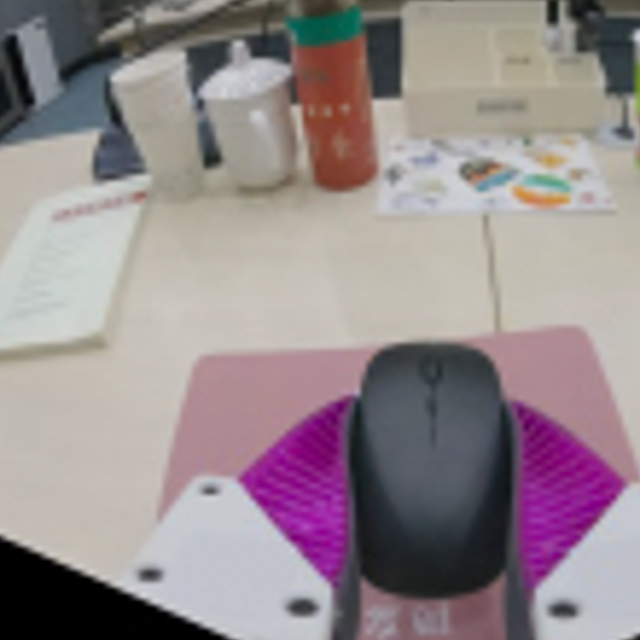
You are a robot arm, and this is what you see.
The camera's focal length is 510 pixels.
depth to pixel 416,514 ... 5 inches
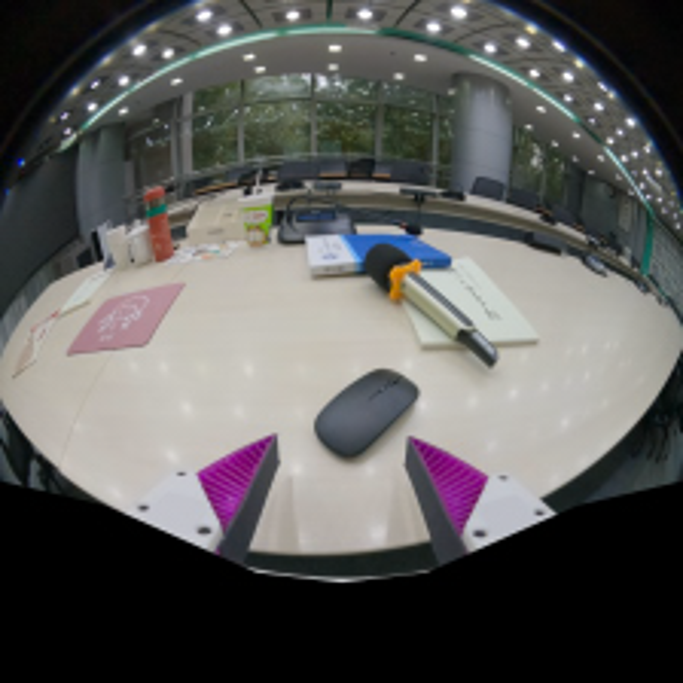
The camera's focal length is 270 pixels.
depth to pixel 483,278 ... 19 inches
